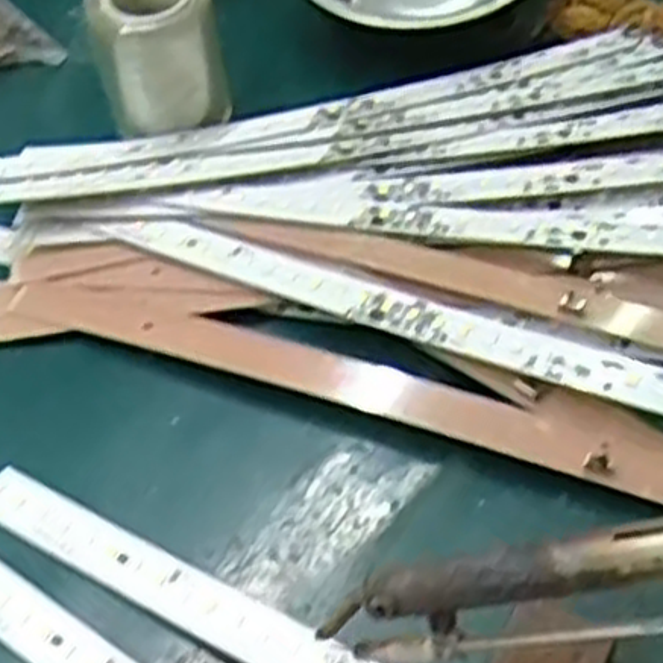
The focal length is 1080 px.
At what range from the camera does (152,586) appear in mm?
338

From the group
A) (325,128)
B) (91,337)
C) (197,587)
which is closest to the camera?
(197,587)

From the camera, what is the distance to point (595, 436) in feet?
1.16

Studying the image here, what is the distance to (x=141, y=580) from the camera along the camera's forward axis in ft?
1.12

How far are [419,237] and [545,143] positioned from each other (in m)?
0.07

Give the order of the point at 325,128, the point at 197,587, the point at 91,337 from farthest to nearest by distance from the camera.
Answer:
the point at 325,128 > the point at 91,337 > the point at 197,587

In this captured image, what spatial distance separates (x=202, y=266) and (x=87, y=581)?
130mm

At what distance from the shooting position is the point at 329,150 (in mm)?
449

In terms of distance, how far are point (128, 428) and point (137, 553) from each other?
0.170ft

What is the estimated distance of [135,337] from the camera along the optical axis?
401 mm

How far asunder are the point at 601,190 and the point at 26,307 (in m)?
0.23

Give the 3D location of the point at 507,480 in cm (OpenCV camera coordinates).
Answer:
(5.8, 4.9, 35.6)

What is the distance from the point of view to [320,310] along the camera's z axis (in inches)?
15.59

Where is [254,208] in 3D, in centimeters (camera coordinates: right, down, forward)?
(-3.1, -4.9, 43.0)

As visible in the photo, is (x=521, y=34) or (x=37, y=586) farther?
(x=521, y=34)

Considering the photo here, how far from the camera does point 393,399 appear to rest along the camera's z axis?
36.6 centimetres

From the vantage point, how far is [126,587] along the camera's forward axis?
0.34 m

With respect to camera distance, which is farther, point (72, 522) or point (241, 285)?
point (241, 285)

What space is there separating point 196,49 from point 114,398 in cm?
15.5

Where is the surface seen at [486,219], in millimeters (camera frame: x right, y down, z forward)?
(59, -43, 410)

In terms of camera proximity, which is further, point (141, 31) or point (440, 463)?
point (141, 31)

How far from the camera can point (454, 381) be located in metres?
0.37

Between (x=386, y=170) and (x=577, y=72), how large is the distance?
0.11 metres
